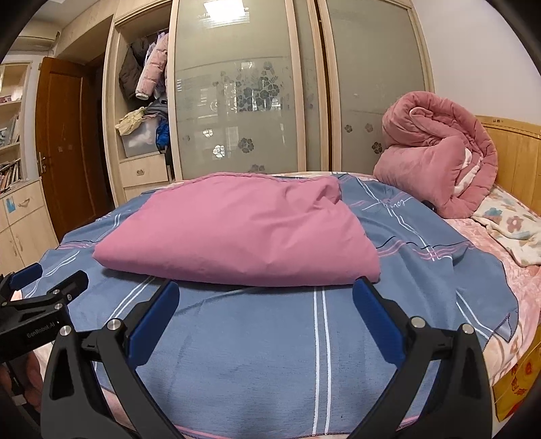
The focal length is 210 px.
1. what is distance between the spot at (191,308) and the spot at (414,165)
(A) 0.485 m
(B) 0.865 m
(B) 0.865 m
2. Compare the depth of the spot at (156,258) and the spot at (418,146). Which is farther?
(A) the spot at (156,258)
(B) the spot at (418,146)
(B) the spot at (418,146)
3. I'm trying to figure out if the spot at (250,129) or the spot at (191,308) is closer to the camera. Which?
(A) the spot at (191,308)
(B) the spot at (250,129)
(A) the spot at (191,308)
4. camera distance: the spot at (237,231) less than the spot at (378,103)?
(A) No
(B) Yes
(B) Yes
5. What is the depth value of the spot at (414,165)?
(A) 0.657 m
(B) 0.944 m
(A) 0.657 m
